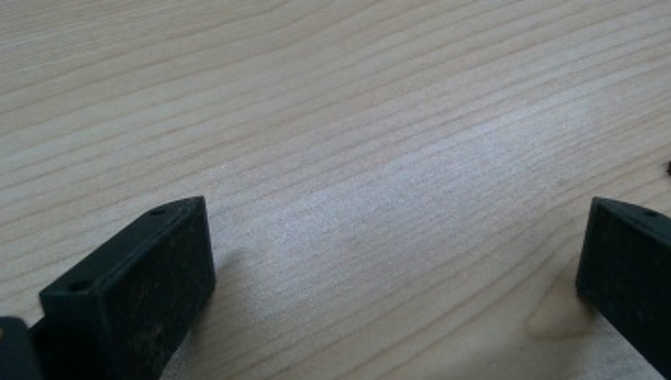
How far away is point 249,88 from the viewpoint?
15.1 centimetres

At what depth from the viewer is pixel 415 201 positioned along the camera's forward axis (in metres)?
0.136

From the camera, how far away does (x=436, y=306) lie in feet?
0.388

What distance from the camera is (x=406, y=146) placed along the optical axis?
149mm

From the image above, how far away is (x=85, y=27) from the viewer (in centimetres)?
16.2

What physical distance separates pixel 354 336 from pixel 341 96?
8.4cm

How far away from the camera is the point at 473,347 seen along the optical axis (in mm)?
113

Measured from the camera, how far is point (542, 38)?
165 millimetres

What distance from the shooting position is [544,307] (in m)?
0.123

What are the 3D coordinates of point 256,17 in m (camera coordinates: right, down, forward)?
(-0.032, -0.070, 0.167)

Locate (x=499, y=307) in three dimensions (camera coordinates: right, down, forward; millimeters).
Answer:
(50, 36, 120)

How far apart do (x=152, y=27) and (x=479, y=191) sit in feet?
0.462

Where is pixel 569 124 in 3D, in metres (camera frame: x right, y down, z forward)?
(0.087, -0.024, 0.146)

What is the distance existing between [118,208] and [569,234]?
0.147 m

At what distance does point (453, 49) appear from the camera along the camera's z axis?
0.533ft

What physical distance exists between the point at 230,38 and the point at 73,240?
0.300 feet

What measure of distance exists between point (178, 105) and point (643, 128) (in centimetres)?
17.0

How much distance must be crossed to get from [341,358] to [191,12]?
0.145 m
